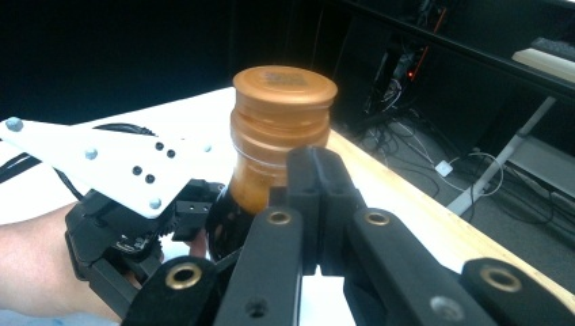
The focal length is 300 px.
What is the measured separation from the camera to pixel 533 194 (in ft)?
5.489

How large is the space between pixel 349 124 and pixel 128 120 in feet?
4.354

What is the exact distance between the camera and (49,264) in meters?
0.166

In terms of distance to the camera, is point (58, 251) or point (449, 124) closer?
point (58, 251)

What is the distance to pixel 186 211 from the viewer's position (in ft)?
0.628

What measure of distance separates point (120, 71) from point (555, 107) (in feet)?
5.613

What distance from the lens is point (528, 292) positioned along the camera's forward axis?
51 mm

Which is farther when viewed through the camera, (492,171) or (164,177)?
(492,171)

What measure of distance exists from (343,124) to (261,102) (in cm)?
158.4

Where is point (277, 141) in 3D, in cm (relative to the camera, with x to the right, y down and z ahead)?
(-0.3, -0.7, 10.6)

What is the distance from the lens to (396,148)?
5.848 ft

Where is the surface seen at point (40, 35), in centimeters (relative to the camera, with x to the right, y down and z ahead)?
(-67.4, -34.5, 79.9)

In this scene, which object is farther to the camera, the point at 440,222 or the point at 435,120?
the point at 435,120

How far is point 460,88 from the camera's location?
156.9cm

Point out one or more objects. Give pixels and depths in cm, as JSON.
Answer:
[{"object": "round orange-brown plastic cap", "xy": [285, 87], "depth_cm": 11.0}]

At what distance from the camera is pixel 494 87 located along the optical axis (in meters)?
1.396

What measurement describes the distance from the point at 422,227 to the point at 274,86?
0.383 metres

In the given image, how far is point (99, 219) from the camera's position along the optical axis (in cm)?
14.7
